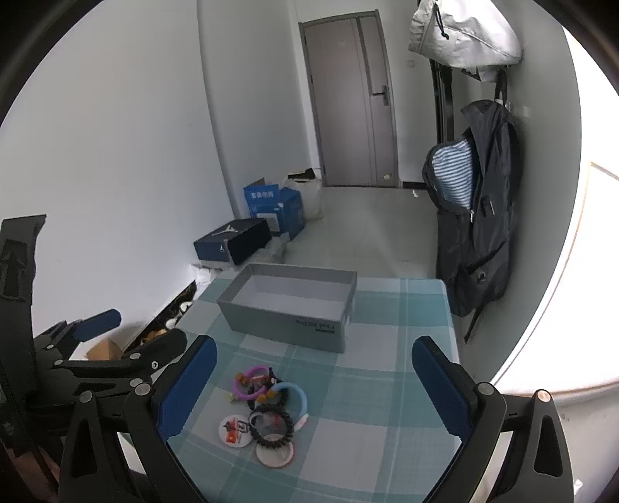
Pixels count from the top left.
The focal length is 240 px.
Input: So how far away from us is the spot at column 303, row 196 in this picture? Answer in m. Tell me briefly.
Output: 1.61 m from the camera.
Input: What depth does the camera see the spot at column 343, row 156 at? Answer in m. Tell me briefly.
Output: 2.34 m.
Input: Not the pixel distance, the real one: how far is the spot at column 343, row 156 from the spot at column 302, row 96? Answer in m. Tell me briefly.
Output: Estimated: 0.80 m.
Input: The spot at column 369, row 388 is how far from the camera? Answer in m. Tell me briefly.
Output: Depth: 0.24 m.
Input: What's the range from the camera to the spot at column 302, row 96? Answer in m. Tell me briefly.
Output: It's roughly 2.02 m from the lens.
